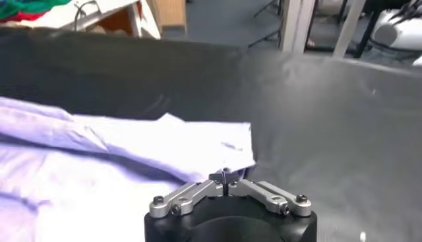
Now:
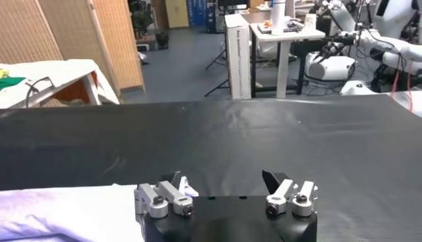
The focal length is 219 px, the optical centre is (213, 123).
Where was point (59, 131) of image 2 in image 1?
[105, 58]
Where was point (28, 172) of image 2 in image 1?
[76, 95]
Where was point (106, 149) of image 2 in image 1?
[150, 85]
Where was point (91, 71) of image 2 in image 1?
[137, 1]
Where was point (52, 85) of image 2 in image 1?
[98, 10]
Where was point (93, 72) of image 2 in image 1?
[139, 2]
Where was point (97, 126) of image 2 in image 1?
[141, 59]
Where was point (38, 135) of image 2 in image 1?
[85, 59]
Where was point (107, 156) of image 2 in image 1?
[150, 93]
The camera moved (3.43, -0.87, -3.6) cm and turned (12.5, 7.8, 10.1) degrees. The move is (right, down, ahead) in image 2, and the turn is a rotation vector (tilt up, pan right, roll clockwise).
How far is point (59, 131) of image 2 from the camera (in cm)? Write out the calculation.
Same point in image 1: (105, 58)
Lens distortion: small
Corrected for the turn = (105, 58) rotated by (-12.5, -7.8, -10.1) degrees = (63, 128)
Parallax in x = 63 - 59 = 4 px, too small to triangulate
Estimated depth ≈ 52.1 cm
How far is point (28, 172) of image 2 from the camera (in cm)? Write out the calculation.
Same point in image 1: (76, 95)
Lens distortion: small
Corrected for the turn = (76, 95) rotated by (-12.5, -7.8, -10.1) degrees = (30, 173)
Parallax in x = 30 - 28 = 2 px, too small to triangulate
Estimated depth ≈ 40.1 cm
